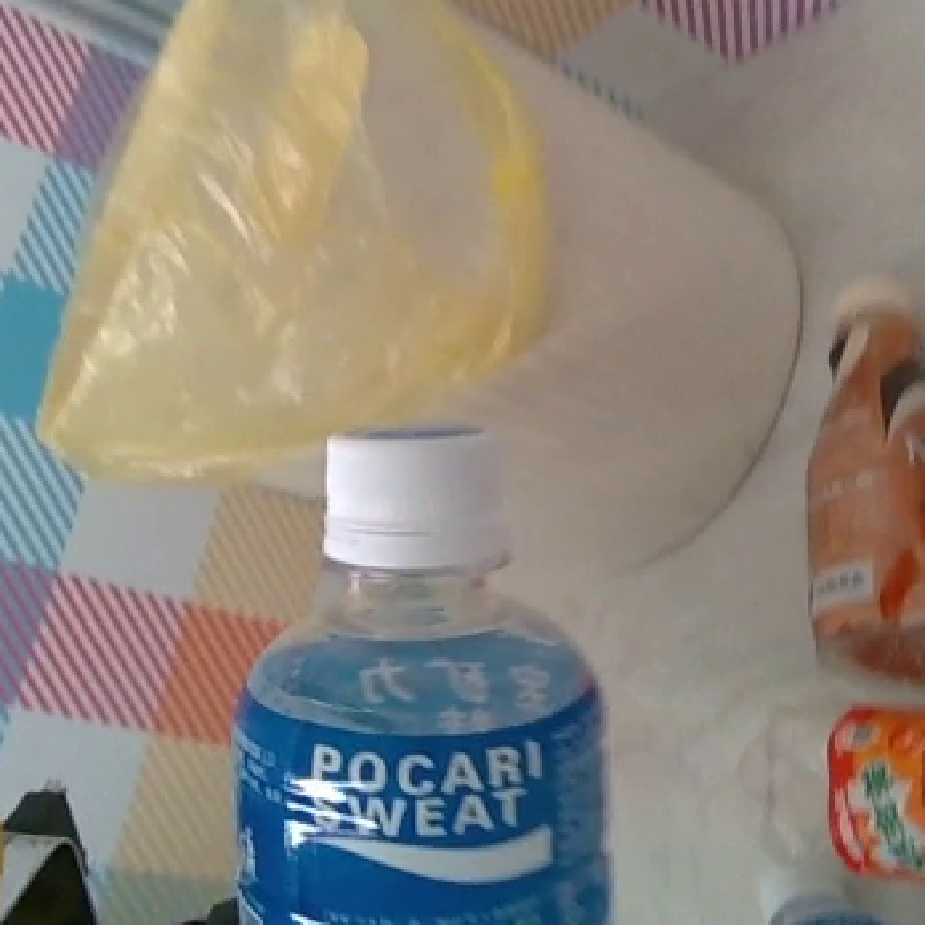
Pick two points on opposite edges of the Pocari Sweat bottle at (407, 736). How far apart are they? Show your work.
Real size ≈ 6.0 cm
Opposite edges: (235, 736), (604, 736)
Size in pixels = 604 − 235 = 369 px
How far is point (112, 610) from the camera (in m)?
0.68
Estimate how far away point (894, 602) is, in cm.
33.8
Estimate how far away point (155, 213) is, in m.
0.35
